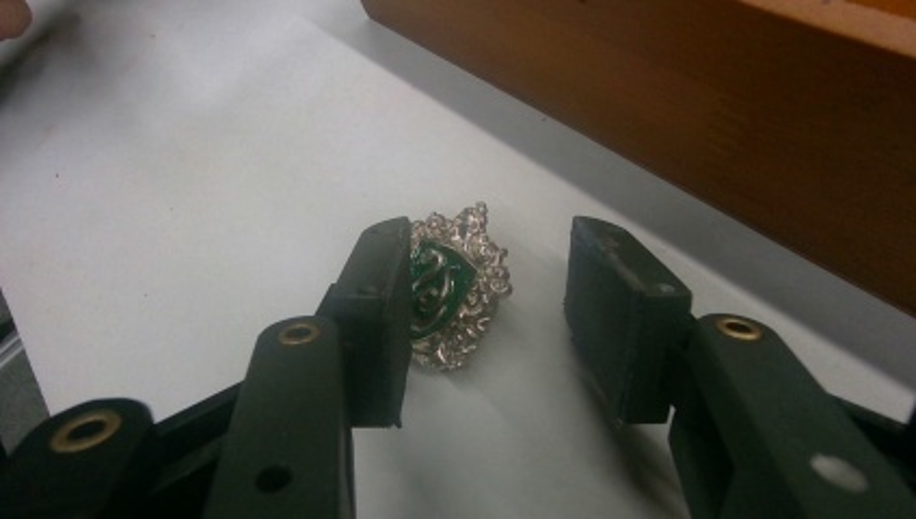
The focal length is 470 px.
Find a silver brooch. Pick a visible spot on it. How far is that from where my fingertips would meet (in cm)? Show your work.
Where the fingertips would meet: pixel (494, 286), depth ≈ 11.2 cm
Silver brooch: pixel (461, 284), depth ≈ 10.1 cm
Forward = object depth - fingertip depth = 10.1 - 11.2 = -1.1 cm
Right of the fingertips ≈ -0.8 cm
Down from the fingertips ≈ -0.1 cm
Total distance = √(forward² + right² + down²) = √((-1.1)² + (-0.8)² + (-0.1)²) = 1.4 cm
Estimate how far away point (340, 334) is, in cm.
7.1
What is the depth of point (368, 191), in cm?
13.7
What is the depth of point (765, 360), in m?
0.063
